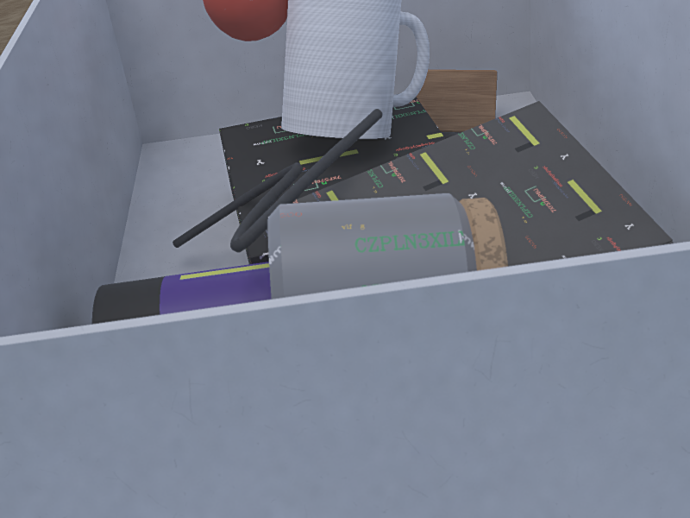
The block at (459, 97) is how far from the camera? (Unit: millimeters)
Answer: Approx. 829 millimeters
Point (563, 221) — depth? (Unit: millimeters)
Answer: Approx. 543 millimeters
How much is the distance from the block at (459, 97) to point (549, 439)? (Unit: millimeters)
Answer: Approx. 516 millimeters
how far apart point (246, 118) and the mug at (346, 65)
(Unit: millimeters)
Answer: Approx. 264 millimeters
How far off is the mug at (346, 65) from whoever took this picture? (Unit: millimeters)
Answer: Approx. 675 millimeters
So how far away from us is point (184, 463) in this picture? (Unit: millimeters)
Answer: Approx. 349 millimeters
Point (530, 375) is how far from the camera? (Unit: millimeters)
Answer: Approx. 340 millimeters
